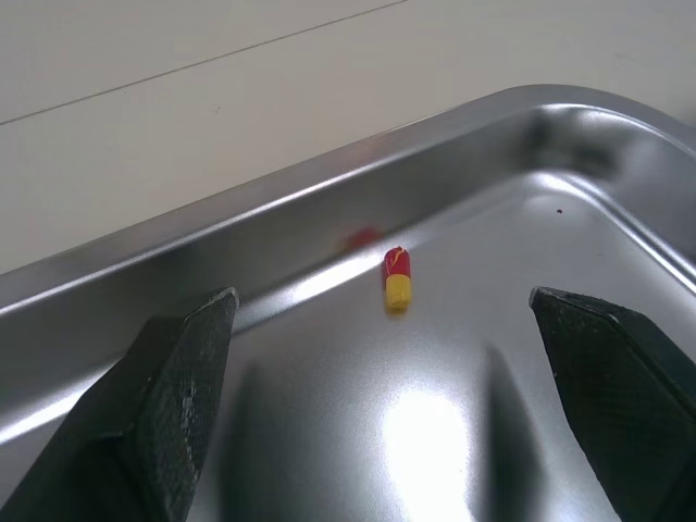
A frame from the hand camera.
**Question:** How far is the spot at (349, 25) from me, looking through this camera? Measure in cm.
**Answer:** 22.5 centimetres

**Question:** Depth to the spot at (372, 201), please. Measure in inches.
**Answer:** 5.1 inches

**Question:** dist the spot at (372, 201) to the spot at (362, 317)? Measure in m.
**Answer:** 0.035 metres

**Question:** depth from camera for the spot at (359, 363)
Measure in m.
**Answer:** 0.119 metres

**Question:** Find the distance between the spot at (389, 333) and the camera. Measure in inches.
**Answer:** 4.9 inches

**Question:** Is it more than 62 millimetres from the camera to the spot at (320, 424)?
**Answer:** yep

